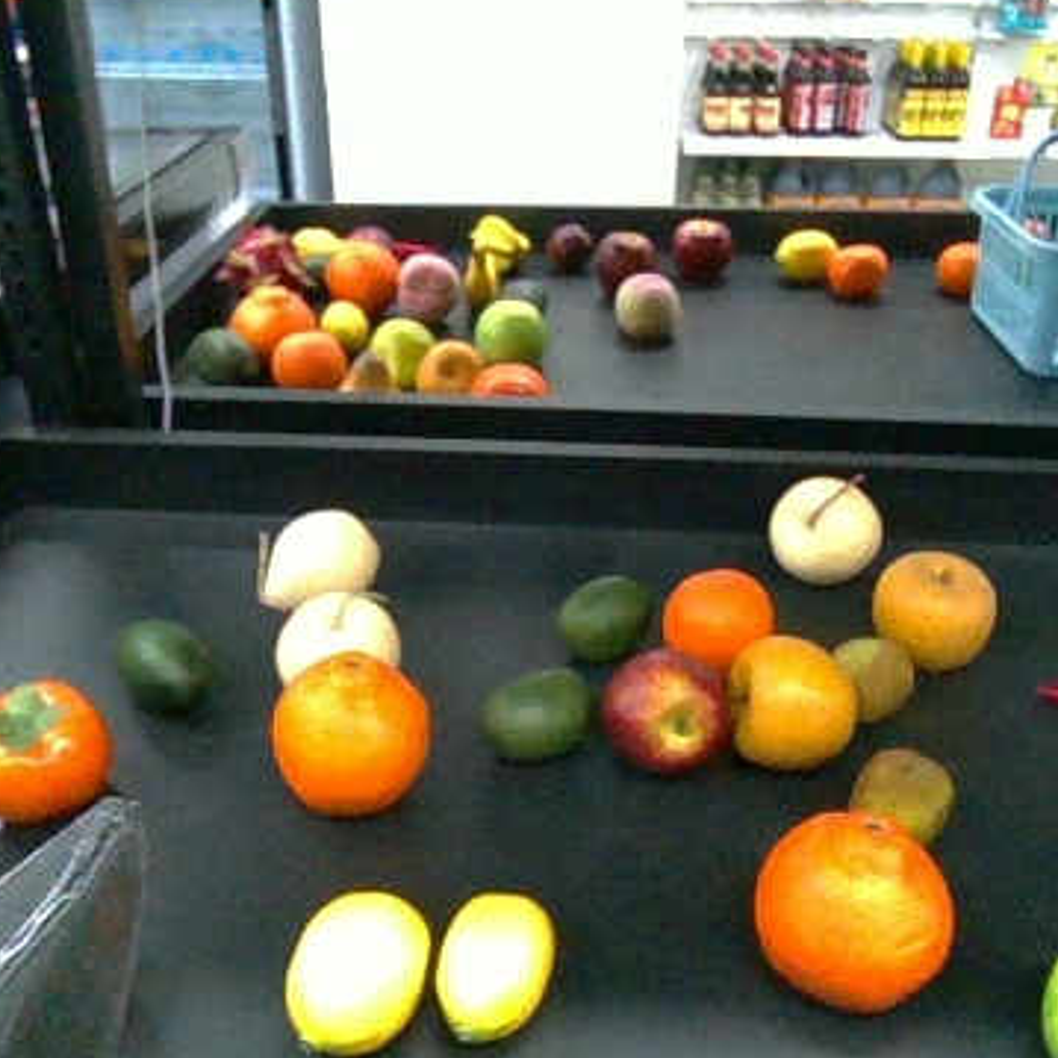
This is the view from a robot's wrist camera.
Operator: Point to a persimmon.
Robot: (x=30, y=752)
